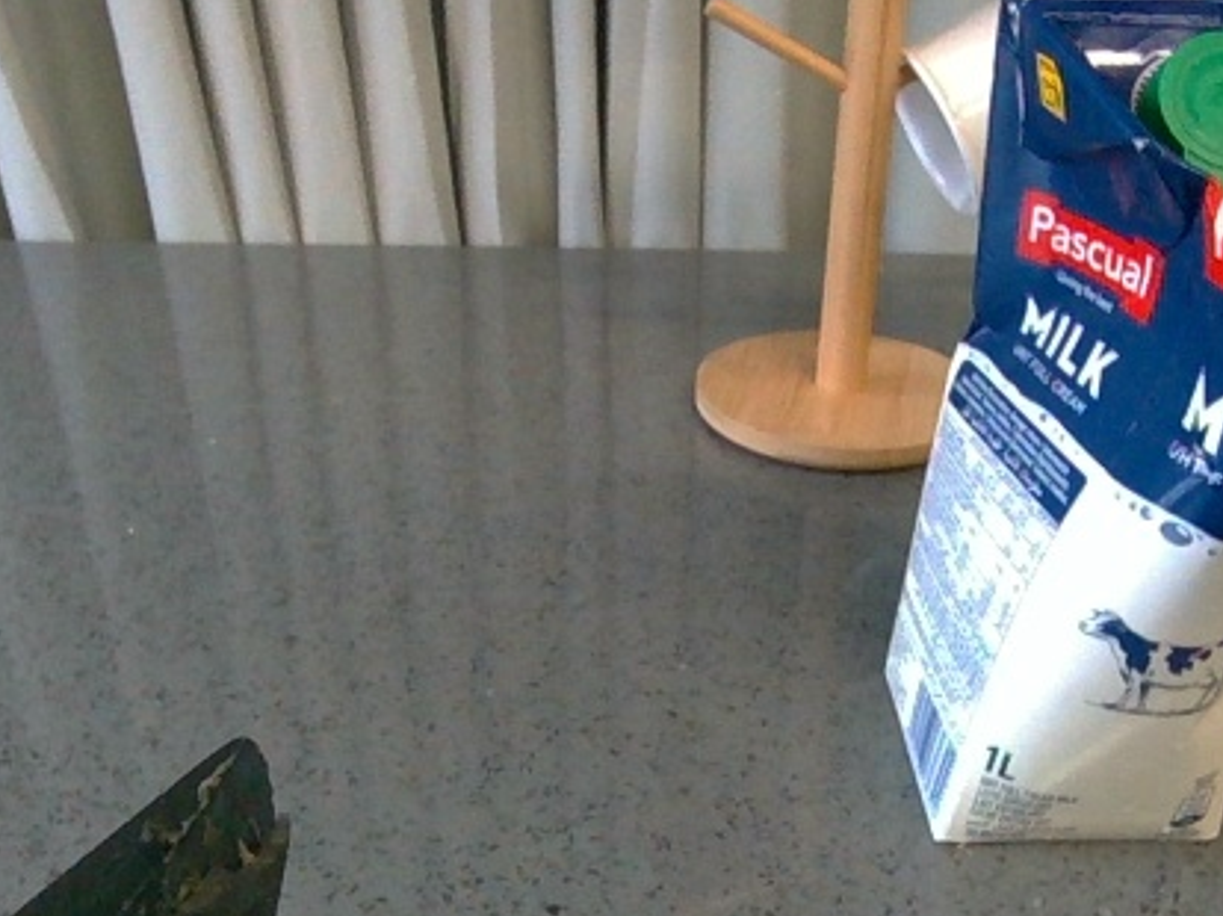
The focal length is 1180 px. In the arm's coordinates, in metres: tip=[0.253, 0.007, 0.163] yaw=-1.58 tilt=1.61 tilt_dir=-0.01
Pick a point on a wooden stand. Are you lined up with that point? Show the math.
Wooden stand: at (837, 400)
Spot straight below the gripper: below the image
Offset right in the image ≈ 0.078 m
Offset up in the image ≈ 0.389 m
Image right, in the arm's axes = (cos(yaw), sin(yaw)) = (cos(-1.58), sin(-1.58)) = (-0.009, -1.000)
Image up, in the arm's axes = (-sin(yaw), cos(yaw)) = (1.000, -0.009)
Move = offset right · image right + offset up · image up = 0.078 · (-0.009, -1.000) + 0.389 · (1.000, -0.009) = (0.388, -0.082) m
Target = tip + move = (0.253, 0.007) + (0.388, -0.082) = (0.641, -0.075) m
Distance to move = √(0.388² + (-0.082)²) = 0.397 m
Lined up (within 0.02 m)? 0.397 ≥ 0.02, so no
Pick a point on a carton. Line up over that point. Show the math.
Carton: at (1121, 418)
Spot straight below the gripper: below the image
Offset right in the image ≈ 0.091 m
Offset up in the image ≈ 0.144 m
Image right, in the arm's axes = (cos(yaw), sin(yaw)) = (cos(-1.58), sin(-1.58)) = (-0.009, -1.000)
Image up, in the arm's axes = (-sin(yaw), cos(yaw)) = (1.000, -0.009)
Move = offset right · image right + offset up · image up = 0.091 · (-0.009, -1.000) + 0.144 · (1.000, -0.009) = (0.143, -0.092) m
Target = tip + move = (0.253, 0.007) + (0.143, -0.092) = (0.396, -0.085) m
Distance to move = √(0.143² + (-0.092)²) = 0.170 m
Lined up already (within 0.02 m)? 0.170 ≥ 0.02, so no
